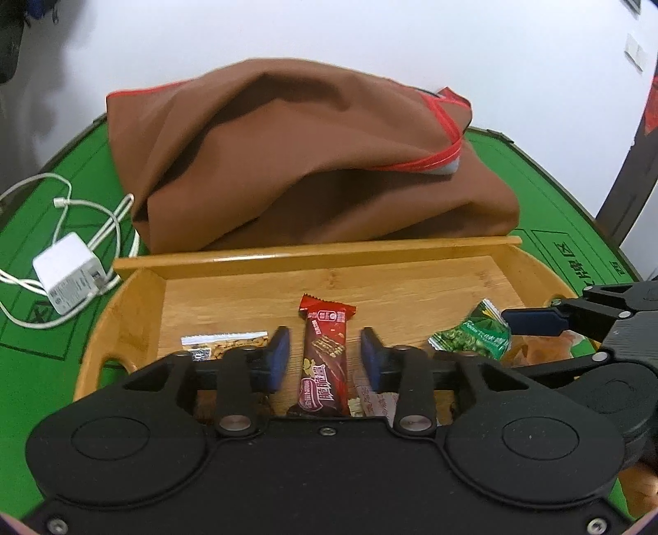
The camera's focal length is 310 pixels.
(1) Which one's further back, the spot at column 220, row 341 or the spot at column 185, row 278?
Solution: the spot at column 185, row 278
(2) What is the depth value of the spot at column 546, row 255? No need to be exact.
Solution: 32 centimeters
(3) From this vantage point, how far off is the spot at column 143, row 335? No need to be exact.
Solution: 17 centimeters
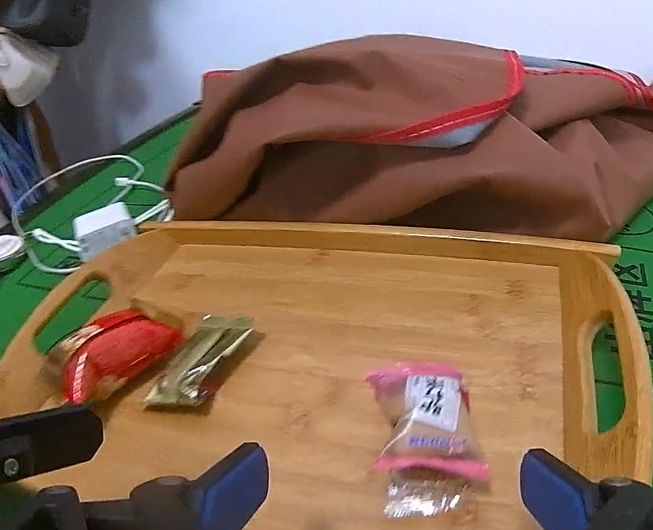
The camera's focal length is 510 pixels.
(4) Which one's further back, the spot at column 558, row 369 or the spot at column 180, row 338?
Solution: the spot at column 180, row 338
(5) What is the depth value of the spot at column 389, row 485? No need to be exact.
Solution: 21 centimeters
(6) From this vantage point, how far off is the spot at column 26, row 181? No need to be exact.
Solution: 80 centimeters
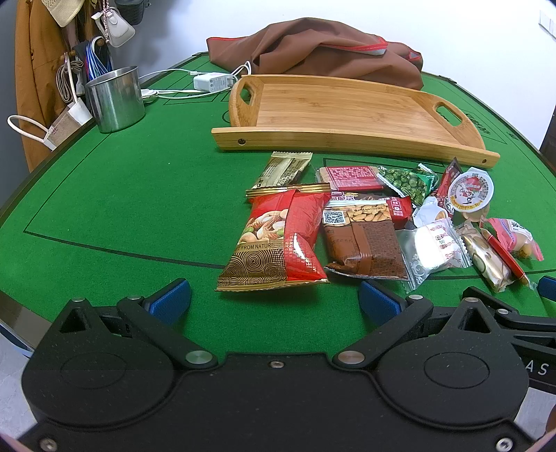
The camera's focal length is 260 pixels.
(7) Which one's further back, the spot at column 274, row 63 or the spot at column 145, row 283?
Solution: the spot at column 274, row 63
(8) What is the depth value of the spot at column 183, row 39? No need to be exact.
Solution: 78 centimeters
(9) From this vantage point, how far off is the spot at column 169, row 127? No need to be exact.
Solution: 33 centimeters
